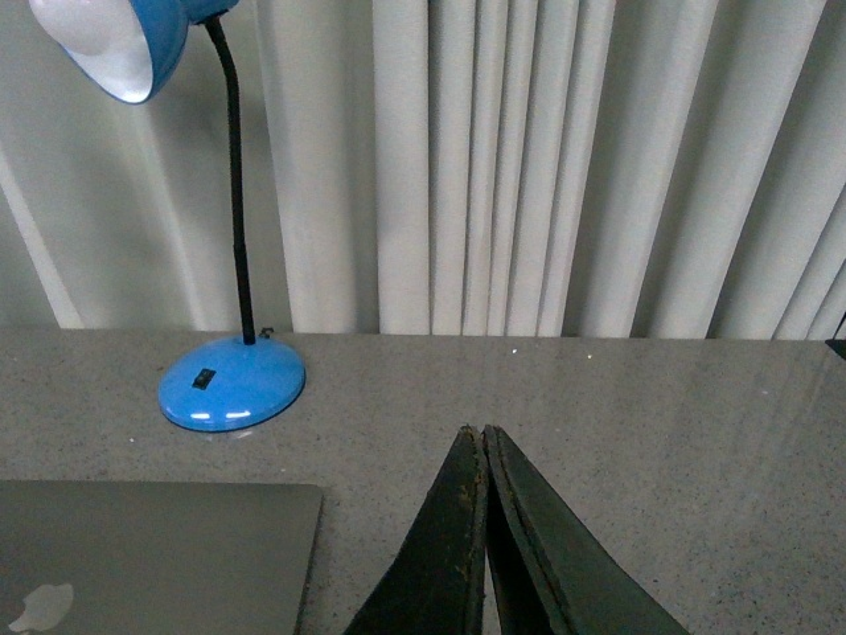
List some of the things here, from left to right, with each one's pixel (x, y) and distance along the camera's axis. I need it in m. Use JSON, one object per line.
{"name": "gray laptop", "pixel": [81, 558], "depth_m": 0.356}
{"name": "blue desk lamp", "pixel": [130, 49], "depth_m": 0.340}
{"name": "black object", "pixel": [204, 377], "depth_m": 0.486}
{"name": "white curtain", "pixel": [656, 168], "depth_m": 0.507}

